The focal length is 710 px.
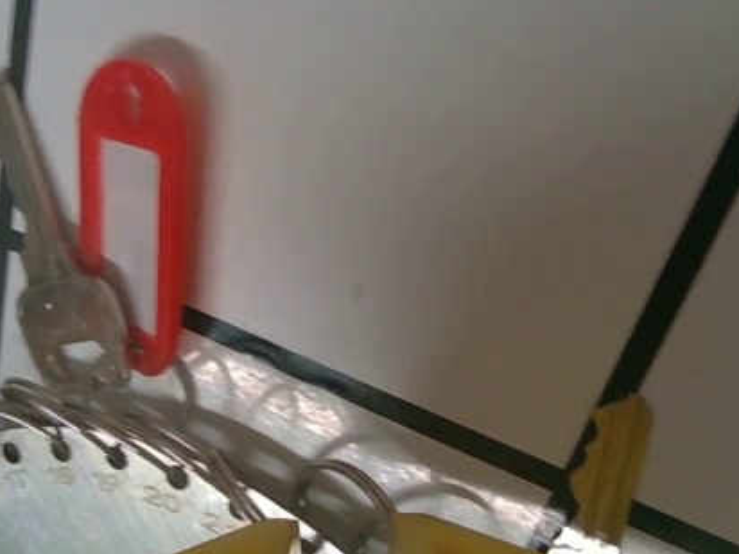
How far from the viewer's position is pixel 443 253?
0.096 meters

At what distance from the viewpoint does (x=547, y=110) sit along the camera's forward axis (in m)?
0.087

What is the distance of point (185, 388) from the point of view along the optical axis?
0.115 metres

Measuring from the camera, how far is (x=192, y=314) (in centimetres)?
11.0

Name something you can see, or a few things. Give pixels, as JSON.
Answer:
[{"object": "keyring", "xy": [26, 526]}]

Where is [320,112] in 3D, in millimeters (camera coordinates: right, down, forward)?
(-7, -22, 95)

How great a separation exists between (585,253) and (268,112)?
0.046 metres

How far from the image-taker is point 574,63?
8.5 cm

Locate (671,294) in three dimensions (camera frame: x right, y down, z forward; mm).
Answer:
(37, 2, 88)

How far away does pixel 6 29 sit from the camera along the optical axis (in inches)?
4.21

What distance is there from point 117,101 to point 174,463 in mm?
58

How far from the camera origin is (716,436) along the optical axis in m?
0.091

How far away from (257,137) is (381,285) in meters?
0.027

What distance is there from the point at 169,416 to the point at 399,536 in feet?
0.170

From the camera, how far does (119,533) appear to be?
12.3 cm

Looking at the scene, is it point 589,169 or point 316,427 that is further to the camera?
point 316,427
